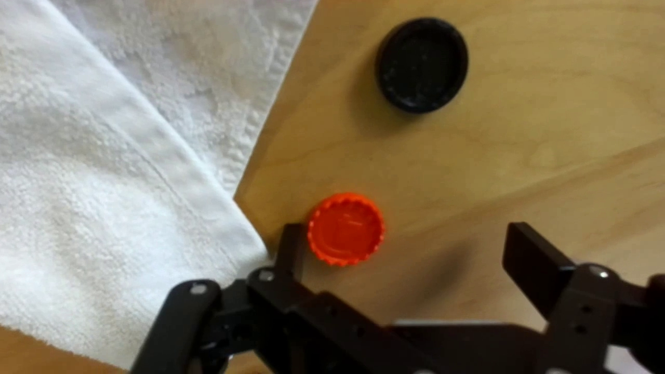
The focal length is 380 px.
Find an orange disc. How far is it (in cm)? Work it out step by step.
Position in the image: (346, 229)
Edges: (306, 236), (384, 222)
Size in the image = √((384 − 306)² + (236 − 222)²) = 79 px
True size ≈ 3.1 cm
Depth = focal length × true size ÷ size in the image = 380 × 3.1 ÷ 79 = 14.9 cm
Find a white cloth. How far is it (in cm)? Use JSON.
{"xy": [130, 182], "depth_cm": 12.7}
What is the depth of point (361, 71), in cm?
13.3
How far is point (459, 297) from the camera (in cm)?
18.4
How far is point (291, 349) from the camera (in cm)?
9.7
